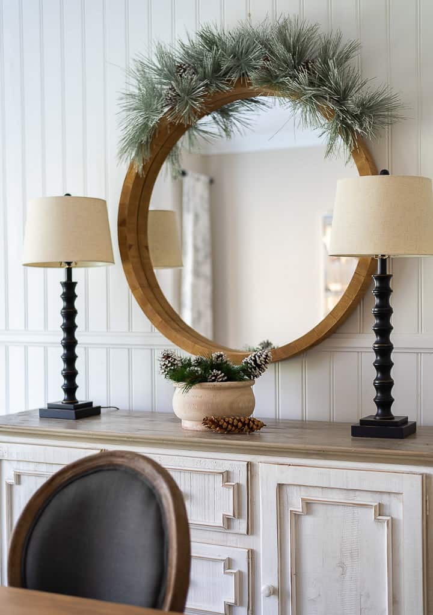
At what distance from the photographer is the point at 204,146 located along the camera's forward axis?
2.48 meters

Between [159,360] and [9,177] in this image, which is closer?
[159,360]

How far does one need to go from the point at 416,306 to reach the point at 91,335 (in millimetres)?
1181

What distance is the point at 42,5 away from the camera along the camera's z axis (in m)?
2.81

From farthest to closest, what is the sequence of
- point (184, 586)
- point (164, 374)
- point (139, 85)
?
point (139, 85)
point (164, 374)
point (184, 586)

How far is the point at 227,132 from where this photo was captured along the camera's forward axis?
244 centimetres

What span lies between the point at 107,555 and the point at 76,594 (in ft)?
0.30

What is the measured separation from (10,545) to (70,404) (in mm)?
1084

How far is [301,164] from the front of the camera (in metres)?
2.34

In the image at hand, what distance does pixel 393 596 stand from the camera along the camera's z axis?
174 centimetres

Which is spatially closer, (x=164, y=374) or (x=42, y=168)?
(x=164, y=374)

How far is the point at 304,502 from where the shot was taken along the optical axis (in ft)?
6.02

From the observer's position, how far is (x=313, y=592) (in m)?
1.83

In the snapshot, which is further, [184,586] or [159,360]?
[159,360]

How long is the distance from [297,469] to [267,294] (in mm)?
704

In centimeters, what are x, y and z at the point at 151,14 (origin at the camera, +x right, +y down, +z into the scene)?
(-23, -103, 258)

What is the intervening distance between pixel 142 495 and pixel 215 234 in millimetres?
1348

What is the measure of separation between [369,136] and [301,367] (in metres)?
0.75

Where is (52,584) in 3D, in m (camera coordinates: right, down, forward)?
(-0.29, 0.49, 1.28)

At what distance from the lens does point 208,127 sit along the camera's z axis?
8.12ft

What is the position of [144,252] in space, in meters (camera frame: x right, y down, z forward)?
(-0.25, -0.19, 2.57)

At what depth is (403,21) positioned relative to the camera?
2.21 meters

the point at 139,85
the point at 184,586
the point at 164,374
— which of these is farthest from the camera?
the point at 139,85
